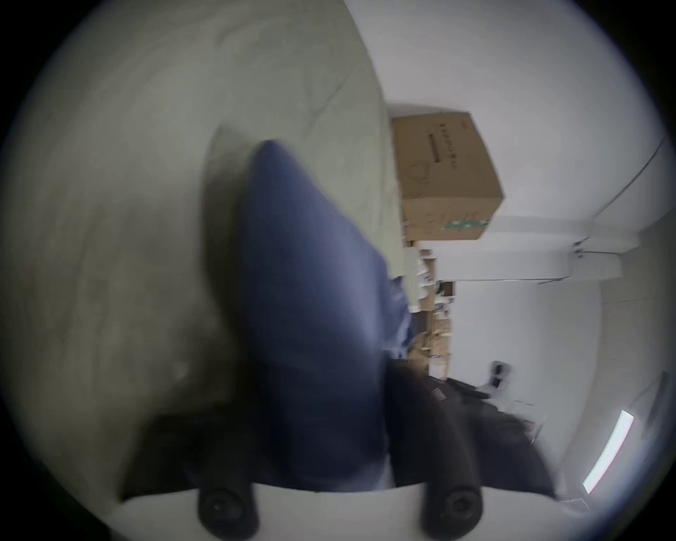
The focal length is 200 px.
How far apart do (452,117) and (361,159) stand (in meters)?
1.089

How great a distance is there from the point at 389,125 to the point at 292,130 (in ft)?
3.160

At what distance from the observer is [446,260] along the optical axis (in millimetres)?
2796

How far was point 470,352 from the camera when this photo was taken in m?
2.446

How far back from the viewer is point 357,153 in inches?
9.11

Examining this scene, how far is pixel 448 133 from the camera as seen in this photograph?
2.568 feet

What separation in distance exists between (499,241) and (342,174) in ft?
10.000

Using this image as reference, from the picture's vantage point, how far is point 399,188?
825 mm

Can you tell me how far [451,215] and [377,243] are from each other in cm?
78.5

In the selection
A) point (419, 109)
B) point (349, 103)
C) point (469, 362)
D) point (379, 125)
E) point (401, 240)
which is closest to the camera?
point (349, 103)

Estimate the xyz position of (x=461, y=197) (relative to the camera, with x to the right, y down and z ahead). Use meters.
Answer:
(0.523, -0.315, 0.715)

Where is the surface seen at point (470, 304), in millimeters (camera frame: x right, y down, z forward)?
(2001, 502, 2598)

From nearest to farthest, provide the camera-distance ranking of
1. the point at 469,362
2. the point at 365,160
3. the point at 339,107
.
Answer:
the point at 339,107 → the point at 365,160 → the point at 469,362

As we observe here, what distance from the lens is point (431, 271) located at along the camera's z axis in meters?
1.772

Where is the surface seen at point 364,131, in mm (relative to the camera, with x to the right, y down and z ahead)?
(42, -226, 272)

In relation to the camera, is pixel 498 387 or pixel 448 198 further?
pixel 448 198

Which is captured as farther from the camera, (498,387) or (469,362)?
(469,362)

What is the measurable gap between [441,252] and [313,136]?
314.2cm

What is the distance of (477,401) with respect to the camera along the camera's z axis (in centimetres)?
16.5

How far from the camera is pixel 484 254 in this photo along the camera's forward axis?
2.566 m

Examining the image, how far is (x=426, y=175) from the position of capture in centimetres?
79.0

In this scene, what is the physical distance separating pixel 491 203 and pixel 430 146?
405 millimetres
